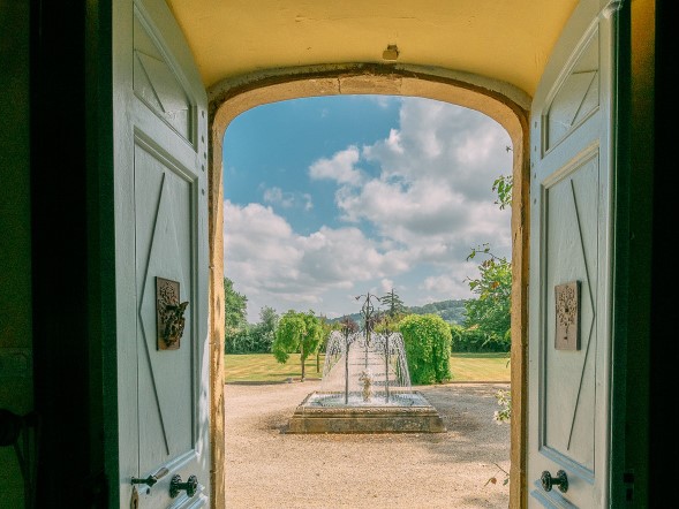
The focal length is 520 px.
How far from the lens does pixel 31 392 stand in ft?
4.95

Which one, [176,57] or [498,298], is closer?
[176,57]

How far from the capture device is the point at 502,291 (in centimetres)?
501

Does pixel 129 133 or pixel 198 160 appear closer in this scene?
pixel 129 133

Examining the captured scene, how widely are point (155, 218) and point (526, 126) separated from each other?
2064mm

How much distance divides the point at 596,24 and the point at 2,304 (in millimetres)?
2078

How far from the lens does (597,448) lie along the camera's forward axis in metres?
1.62

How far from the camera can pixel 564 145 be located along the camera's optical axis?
85.1 inches

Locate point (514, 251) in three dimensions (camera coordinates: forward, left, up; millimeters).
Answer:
(3041, -1028, 17)

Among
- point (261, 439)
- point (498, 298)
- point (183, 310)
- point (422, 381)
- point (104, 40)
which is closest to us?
point (104, 40)

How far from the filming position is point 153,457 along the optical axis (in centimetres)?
190

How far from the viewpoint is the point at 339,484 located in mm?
5803

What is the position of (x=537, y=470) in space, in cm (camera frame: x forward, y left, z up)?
(237, -91, -99)

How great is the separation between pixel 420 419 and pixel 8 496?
7.41 meters

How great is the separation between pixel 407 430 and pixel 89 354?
748 cm

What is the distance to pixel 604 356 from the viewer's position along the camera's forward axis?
1554mm

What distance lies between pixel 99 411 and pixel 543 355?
1856 millimetres

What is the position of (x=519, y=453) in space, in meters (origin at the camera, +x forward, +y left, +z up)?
(2.83, -0.98, -1.09)

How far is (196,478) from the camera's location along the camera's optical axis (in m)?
2.18

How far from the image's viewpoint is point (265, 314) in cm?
3472

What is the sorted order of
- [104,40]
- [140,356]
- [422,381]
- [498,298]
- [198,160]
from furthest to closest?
[422,381] → [498,298] → [198,160] → [140,356] → [104,40]

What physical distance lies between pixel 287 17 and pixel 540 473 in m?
2.41

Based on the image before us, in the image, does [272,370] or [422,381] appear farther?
[272,370]
